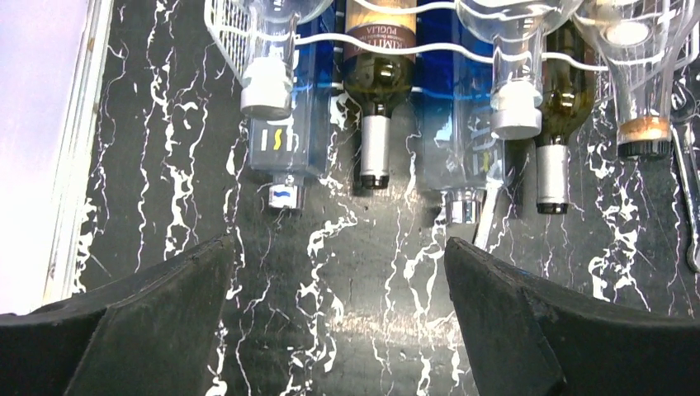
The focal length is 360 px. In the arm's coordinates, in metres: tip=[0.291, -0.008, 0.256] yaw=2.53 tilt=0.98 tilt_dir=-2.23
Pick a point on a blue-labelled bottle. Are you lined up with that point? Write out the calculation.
Blue-labelled bottle: pixel (287, 142)
Where the gripper would land if lowered vertically: (324, 239)
Gap right in the image ≈ -0.034 m
Gap up in the image ≈ 0.086 m
Image right, in the arm's axes = (cos(yaw), sin(yaw)) = (cos(2.53), sin(2.53)) = (-0.819, 0.574)
Image up, in the arm's axes = (-sin(yaw), cos(yaw)) = (-0.574, -0.819)
Move = gap right × image right + gap up × image up = -0.034 × (-0.819, 0.574) + 0.086 × (-0.574, -0.819) = (-0.022, -0.090) m
New position = tip + move = (0.291, -0.008) + (-0.022, -0.090) = (0.269, -0.098) m
Length of the move = √((-0.022)² + (-0.090)²) = 0.093 m
Lined up (within 0.02 m)? 0.093 ≥ 0.02, so no
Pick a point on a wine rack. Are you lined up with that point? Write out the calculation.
Wine rack: pixel (227, 18)
Where the gripper would land if lowered vertically: (324, 239)
Gap right in the image ≈ -0.078 m
Gap up in the image ≈ 0.167 m
Image right, in the arm's axes = (cos(yaw), sin(yaw)) = (cos(2.53), sin(2.53)) = (-0.819, 0.574)
Image up, in the arm's axes = (-sin(yaw), cos(yaw)) = (-0.574, -0.819)
Move = gap right × image right + gap up × image up = -0.078 × (-0.819, 0.574) + 0.167 × (-0.574, -0.819) = (-0.032, -0.182) m
New position = tip + move = (0.291, -0.008) + (-0.032, -0.182) = (0.259, -0.190) m
Length of the move = √((-0.032)² + (-0.182)²) = 0.185 m
Lined up (within 0.02 m)? 0.185 ≥ 0.02, so no
